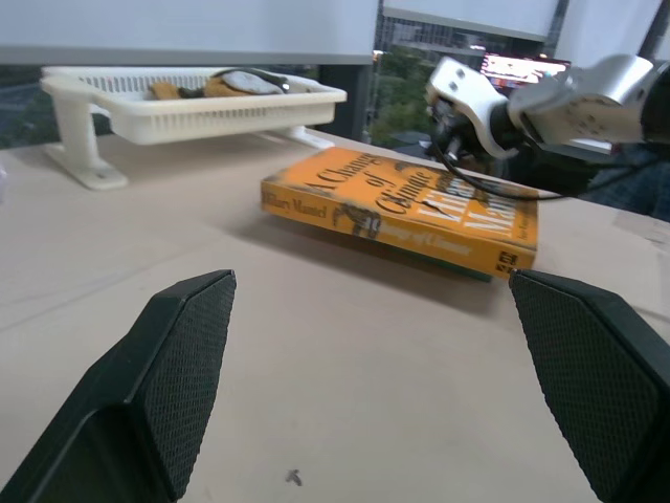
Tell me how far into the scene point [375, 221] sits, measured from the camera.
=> I'd say 34.9cm.
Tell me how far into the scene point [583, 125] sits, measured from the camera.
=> I'd say 35.4cm.
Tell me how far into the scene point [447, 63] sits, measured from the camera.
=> I'd say 42.7cm.
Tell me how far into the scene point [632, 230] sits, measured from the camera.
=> I'd say 53.3cm.
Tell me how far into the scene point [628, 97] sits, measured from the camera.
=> I'd say 31.2cm.
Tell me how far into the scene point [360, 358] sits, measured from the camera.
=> I'd say 27.4cm.
